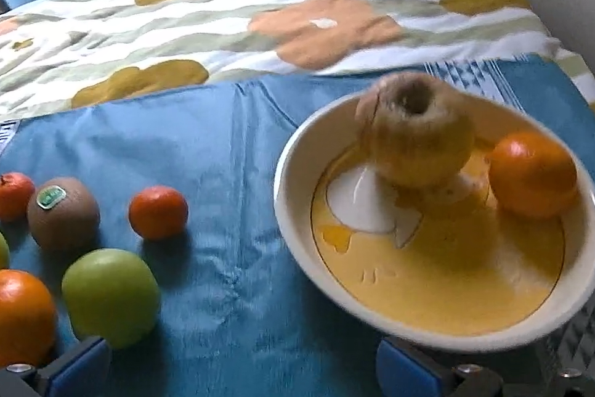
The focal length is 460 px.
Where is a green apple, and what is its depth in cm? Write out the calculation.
Location: (109, 290)
Opposite edges: (98, 250), (126, 346)
Span in pixels = sqrt((126 - 98)^2 + (346 - 250)^2) = 100 px
Actual span: about 5.2 cm
Distance from the camera = focal length * actual span / span in pixels = 460 * 5.2 / 100 = 23.9 cm
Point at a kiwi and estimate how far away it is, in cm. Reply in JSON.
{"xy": [65, 217], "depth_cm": 27.5}
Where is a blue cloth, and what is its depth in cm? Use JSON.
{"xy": [253, 370], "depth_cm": 22.6}
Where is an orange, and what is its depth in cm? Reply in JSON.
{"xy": [7, 317], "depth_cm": 21.8}
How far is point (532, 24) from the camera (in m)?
0.683
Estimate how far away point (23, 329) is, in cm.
22.2
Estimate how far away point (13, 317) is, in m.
0.220
